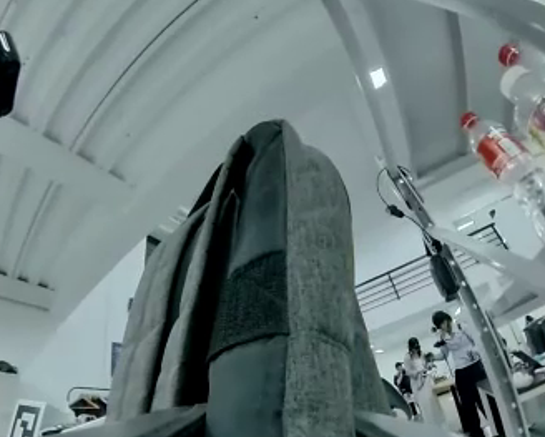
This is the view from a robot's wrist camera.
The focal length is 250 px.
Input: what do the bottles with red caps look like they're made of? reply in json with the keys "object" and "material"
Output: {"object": "bottles with red caps", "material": "clear plastic"}
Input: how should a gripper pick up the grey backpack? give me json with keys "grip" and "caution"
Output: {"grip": "pinch a firm bit of the fabric near the top and lift slowly", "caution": "it's soft and may sag or swing, so keep loose straps from snagging"}
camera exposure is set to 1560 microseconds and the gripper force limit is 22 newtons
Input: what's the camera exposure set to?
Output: 1560 microseconds
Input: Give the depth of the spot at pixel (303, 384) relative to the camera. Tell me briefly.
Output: Close to 6.6 cm.
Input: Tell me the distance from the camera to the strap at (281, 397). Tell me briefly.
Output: Roughly 6.4 cm.
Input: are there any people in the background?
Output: yes, a few on the right
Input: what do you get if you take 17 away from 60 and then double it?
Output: you get 86, since 60 minus 17 is 43 and twice that is 86.
